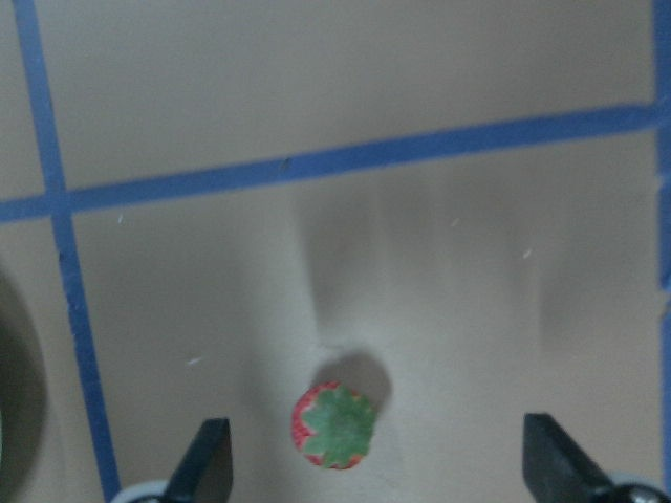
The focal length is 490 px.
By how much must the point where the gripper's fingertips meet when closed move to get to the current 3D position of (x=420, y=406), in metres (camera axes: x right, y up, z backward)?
(0.022, -0.004, -0.035)

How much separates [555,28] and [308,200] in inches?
4.20

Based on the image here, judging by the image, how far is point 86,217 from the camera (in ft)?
0.670

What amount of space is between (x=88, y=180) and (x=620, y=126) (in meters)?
0.206

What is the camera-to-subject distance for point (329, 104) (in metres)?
0.184

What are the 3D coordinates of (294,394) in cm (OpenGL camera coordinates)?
(-1.8, -5.9, -20.3)

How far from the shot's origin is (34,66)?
19.8cm

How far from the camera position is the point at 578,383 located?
18.6cm

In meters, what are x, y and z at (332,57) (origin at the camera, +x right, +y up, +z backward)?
(-0.001, 0.073, -0.181)

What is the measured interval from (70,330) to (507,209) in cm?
18.9

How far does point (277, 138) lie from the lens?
0.188m

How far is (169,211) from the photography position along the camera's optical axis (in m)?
0.199

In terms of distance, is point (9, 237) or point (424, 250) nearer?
point (424, 250)

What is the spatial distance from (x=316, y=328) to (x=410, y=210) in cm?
6.1

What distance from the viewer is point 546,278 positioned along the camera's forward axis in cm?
18.2

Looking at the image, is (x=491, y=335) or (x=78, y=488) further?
(x=78, y=488)

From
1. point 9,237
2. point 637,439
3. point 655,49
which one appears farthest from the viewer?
point 9,237

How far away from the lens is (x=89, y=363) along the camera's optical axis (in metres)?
0.213

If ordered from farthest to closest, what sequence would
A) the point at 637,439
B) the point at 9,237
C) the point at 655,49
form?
the point at 9,237
the point at 637,439
the point at 655,49

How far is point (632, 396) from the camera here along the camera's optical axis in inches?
7.25

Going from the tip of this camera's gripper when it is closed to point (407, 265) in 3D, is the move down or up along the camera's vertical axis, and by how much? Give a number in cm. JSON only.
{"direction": "up", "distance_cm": 5.3}

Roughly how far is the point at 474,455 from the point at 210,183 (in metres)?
0.152

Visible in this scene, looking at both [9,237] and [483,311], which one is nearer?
[483,311]

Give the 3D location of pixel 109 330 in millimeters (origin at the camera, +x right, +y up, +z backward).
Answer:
(-98, -34, -210)

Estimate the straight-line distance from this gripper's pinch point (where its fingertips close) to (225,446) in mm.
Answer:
48

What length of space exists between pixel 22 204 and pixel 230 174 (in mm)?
94

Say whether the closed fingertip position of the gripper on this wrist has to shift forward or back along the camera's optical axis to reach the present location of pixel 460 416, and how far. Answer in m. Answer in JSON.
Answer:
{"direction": "forward", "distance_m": 0.034}
